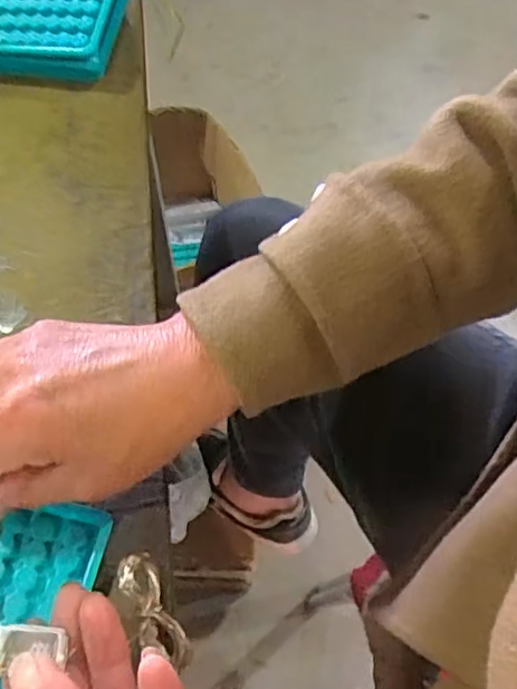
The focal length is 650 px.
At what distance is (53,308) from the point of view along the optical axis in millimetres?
357

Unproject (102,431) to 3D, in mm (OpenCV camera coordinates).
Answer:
(-62, 34, 257)

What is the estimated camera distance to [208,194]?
1156 millimetres

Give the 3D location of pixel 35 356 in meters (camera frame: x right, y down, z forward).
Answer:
(-0.090, 0.005, 0.260)

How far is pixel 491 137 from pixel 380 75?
1.289 m

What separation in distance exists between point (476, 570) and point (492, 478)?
69 mm

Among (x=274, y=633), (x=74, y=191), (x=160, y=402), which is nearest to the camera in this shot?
(x=160, y=402)

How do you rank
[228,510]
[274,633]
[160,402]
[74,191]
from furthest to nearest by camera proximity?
[274,633], [228,510], [74,191], [160,402]

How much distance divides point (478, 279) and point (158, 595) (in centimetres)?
19.8

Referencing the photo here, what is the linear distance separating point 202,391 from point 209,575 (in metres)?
0.581

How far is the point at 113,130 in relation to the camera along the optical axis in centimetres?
41.7

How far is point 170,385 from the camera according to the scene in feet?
0.864

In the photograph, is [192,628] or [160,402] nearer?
[160,402]

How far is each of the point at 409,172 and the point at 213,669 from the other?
82.8cm

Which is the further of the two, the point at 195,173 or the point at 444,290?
the point at 195,173

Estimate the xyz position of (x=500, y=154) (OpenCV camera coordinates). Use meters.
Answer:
(0.106, -0.084, 0.292)

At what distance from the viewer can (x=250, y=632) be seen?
93.5cm

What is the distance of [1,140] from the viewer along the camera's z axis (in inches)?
16.14

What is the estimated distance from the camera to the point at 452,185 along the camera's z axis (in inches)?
11.26

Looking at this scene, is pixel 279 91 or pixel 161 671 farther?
pixel 279 91

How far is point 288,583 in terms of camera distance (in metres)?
0.938

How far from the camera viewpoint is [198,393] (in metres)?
0.267

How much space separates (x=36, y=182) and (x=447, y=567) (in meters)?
0.326
